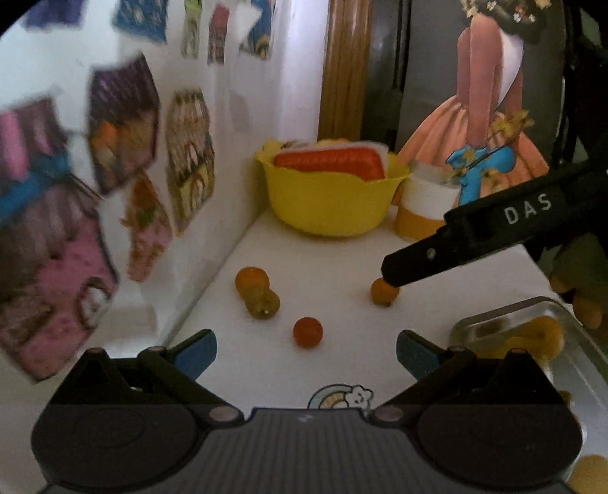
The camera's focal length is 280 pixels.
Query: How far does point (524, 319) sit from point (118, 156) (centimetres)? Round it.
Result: 39 centimeters
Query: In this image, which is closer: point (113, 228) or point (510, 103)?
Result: point (113, 228)
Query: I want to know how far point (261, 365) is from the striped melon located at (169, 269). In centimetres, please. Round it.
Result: not in the image
